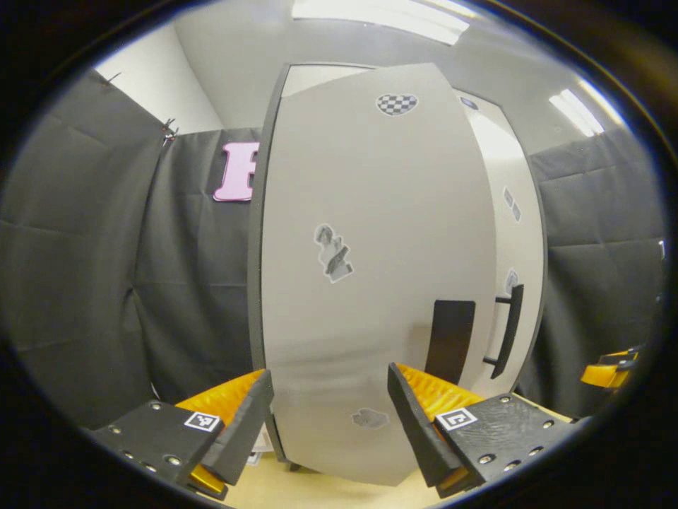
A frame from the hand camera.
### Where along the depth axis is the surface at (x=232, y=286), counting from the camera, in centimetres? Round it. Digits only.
76

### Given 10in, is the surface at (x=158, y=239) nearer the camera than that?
No

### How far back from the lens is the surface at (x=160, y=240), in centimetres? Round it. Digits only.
65

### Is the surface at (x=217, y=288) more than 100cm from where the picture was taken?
No

